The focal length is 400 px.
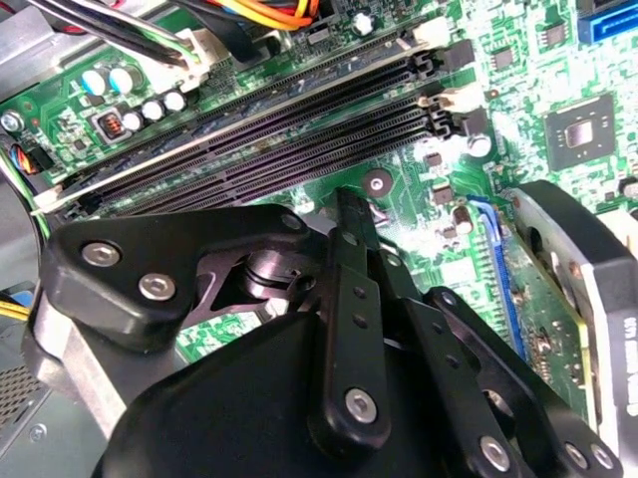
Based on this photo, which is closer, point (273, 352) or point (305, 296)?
point (273, 352)

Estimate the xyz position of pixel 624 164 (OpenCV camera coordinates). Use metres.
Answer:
(0.111, -0.026, 0.141)

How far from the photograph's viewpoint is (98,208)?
6.20 inches

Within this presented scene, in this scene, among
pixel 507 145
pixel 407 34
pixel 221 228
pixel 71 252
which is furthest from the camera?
pixel 507 145

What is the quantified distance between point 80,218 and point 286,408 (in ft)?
0.417

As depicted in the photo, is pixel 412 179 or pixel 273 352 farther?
pixel 412 179

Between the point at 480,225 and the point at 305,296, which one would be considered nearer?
the point at 305,296

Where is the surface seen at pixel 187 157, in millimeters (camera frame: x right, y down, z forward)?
(-49, -30, 147)

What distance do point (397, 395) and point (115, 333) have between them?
0.054 meters

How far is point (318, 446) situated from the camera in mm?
61

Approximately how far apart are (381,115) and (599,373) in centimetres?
9.7

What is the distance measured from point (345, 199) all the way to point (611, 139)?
0.095 meters

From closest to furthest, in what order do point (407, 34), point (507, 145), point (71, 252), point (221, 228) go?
point (71, 252), point (221, 228), point (407, 34), point (507, 145)

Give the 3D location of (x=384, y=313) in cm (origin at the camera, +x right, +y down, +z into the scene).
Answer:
(1.8, 2.1, 10.7)

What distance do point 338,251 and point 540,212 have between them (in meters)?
0.056

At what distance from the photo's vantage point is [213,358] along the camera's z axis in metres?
0.068

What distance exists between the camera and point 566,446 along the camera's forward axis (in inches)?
3.10

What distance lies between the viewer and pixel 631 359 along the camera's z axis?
96 mm

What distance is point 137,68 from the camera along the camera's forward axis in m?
0.134

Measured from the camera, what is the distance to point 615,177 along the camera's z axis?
14.4 cm

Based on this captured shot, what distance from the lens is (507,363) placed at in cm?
10.0

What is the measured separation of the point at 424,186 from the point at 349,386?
10.3 centimetres

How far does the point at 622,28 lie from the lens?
0.114 m
